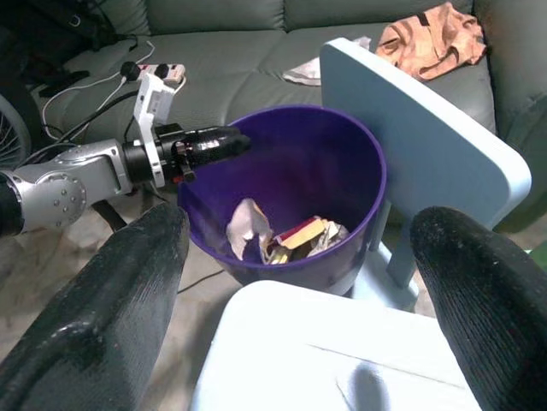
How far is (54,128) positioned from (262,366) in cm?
104.5

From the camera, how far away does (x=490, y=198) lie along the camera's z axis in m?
0.360

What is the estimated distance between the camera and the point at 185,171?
369 mm

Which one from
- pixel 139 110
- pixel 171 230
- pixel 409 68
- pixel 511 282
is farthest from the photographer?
pixel 409 68

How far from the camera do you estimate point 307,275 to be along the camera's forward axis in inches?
15.24

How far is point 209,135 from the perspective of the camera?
0.380m

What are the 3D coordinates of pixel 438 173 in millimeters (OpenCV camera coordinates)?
(202, -33, 416)

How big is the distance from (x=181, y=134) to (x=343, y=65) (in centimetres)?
28.0

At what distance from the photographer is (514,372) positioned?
6.1cm

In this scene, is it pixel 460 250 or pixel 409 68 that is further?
pixel 409 68

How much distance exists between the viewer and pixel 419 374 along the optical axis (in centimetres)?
16.1

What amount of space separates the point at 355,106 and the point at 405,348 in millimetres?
422

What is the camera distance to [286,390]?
167mm

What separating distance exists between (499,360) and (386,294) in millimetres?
612

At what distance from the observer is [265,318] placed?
189mm

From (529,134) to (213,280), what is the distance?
0.838m

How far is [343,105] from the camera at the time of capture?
1.841ft

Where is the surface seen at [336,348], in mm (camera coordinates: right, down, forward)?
(33, 76, 176)

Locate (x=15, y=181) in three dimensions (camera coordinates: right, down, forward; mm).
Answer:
(-213, -15, 285)

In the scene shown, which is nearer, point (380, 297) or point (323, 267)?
point (323, 267)

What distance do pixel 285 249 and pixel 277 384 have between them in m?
0.447

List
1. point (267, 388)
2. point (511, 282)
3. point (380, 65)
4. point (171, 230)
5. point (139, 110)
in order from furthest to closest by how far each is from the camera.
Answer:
1. point (380, 65)
2. point (139, 110)
3. point (267, 388)
4. point (171, 230)
5. point (511, 282)

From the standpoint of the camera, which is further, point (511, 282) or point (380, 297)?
point (380, 297)
